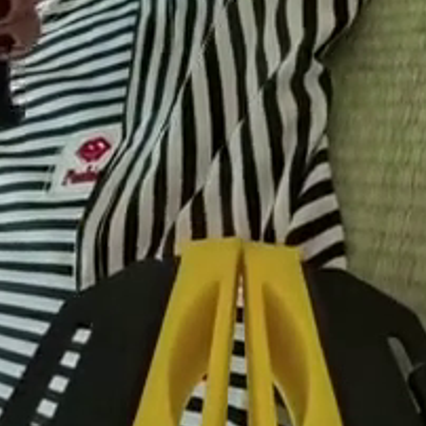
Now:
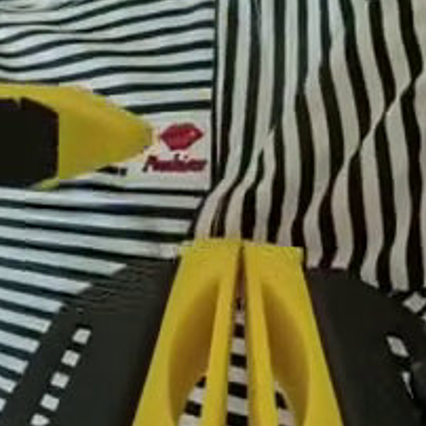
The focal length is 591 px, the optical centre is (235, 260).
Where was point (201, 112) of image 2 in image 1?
[112, 126]
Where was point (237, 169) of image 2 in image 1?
[125, 174]
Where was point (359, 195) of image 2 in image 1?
[229, 187]
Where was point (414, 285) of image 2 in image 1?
hidden
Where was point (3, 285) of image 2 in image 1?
out of view
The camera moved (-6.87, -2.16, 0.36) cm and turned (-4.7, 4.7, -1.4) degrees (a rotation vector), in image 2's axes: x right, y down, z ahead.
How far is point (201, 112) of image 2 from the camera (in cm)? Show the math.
Same point in image 1: (112, 126)
Lens distortion: small
Corrected for the turn = (112, 126) rotated by (4.7, -4.7, 1.4) degrees = (61, 67)
Shift in x = 61 - 201 = -140 px
Pixels from centre = 61 - 235 = -174 px
Depth = (focal length * move right - pixels from centre * move ahead) / shift = (591 * (-6.87) - (-174) * 0.36) / (-140) = (-4060.17 - (-62.64)) / (-140) = -3997.53 / (-140) = 28.6 cm
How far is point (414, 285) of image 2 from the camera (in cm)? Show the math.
Same point in image 1: hidden, so can't triangulate
Depth ~ 20.1 cm
